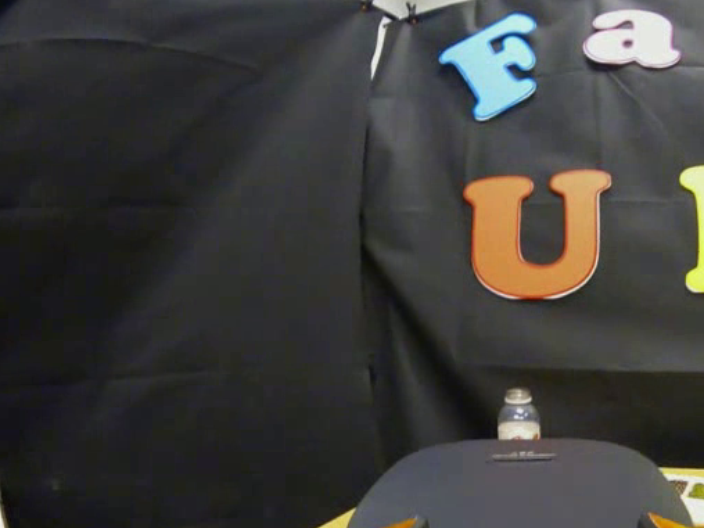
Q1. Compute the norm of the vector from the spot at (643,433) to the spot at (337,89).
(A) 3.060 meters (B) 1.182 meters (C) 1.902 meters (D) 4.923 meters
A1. B

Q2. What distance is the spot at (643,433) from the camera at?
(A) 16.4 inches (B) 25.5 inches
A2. B

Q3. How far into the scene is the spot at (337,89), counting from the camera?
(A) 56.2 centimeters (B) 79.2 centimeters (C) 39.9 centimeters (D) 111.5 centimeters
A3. D

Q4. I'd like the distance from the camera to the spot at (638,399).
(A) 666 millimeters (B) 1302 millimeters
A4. A

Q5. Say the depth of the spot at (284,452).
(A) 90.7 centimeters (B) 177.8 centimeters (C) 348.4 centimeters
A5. A

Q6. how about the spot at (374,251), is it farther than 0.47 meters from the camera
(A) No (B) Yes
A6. B

